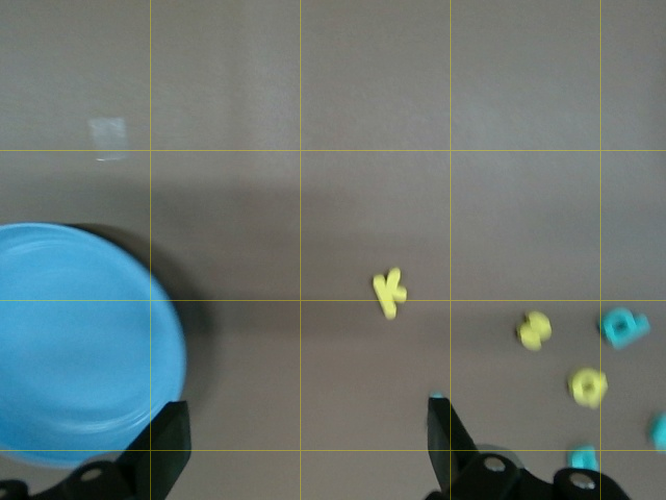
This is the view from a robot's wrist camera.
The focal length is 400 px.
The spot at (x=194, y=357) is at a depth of 33 centimeters.
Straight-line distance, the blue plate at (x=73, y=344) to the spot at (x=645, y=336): 46 centimeters.
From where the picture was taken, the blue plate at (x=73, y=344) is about 32 centimeters away.
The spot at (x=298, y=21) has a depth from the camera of 27 centimeters.
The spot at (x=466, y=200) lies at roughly 30 centimeters from the camera.
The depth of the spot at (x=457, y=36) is 28 centimeters.
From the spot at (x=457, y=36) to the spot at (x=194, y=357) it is 31 centimeters.
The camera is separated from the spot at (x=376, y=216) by 30 centimeters.
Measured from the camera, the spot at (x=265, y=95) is 29 centimeters away.
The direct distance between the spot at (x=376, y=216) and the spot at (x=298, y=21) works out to 15 centimeters.
